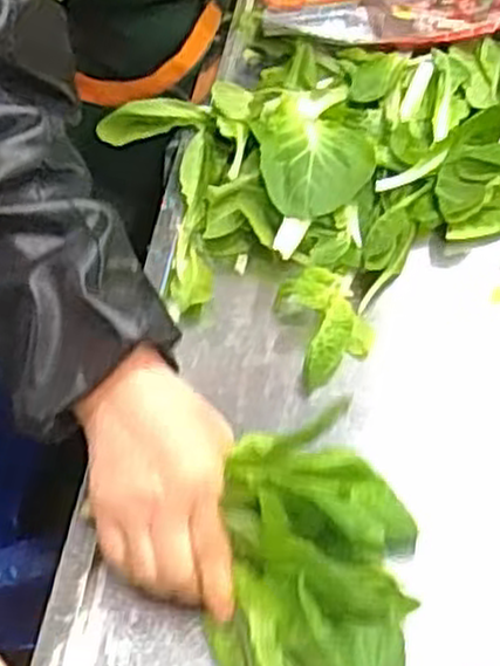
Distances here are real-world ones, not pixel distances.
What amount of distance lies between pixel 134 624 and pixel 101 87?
44.8 cm

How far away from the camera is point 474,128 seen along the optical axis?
710 millimetres

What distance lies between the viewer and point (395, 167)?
0.697 meters

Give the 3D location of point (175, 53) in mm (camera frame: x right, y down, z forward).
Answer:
(-64, -242, 788)

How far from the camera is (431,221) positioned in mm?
698

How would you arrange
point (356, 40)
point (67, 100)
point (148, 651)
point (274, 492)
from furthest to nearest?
1. point (356, 40)
2. point (67, 100)
3. point (148, 651)
4. point (274, 492)

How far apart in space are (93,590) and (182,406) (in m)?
0.138

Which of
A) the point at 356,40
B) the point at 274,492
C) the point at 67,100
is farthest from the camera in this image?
the point at 356,40

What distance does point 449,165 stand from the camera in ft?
2.300

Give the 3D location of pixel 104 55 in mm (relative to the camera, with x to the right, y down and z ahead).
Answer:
(-120, -231, 764)

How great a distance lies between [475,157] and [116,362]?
350mm

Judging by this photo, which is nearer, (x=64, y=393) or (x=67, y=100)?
(x=64, y=393)

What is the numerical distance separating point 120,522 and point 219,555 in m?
0.058

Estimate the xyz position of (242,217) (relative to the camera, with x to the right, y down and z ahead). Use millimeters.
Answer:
(-5, -89, 697)

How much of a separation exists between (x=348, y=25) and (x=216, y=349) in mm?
355

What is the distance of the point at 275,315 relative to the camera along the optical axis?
67.6 centimetres

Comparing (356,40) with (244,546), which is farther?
(356,40)

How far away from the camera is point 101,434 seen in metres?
0.522

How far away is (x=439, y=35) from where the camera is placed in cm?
78.9

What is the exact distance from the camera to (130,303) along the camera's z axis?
1.687 feet

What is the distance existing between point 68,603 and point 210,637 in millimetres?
85

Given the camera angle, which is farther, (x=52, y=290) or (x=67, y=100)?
(x=67, y=100)

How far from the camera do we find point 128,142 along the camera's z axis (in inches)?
29.66
